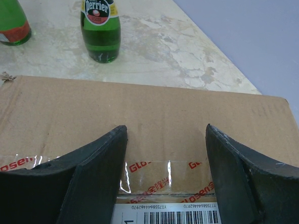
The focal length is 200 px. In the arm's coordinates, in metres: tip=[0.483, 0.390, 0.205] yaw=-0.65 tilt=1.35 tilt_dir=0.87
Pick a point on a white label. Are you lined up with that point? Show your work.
White label: pixel (167, 215)
Spot straight below the gripper: (163, 131)
Offset right in the picture ≈ 0.002 m
Offset up in the picture ≈ -0.057 m
Picture right, in the arm's axes = (cos(yaw), sin(yaw)) = (cos(-0.65), sin(-0.65)) = (0.796, -0.605)
Picture up, in the arm's axes = (-sin(yaw), cos(yaw)) = (0.605, 0.796)
Move = offset right × picture right + offset up × picture up = 0.002 × (0.796, -0.605) + (-0.057) × (0.605, 0.796) = (-0.033, -0.047) m
New position = tip + move = (0.483, 0.390) + (-0.033, -0.047) = (0.450, 0.343) m
Distance to move = √((-0.033)² + (-0.047)²) = 0.057 m
Lined up (within 0.02 m)? 0.057 ≥ 0.02, so no
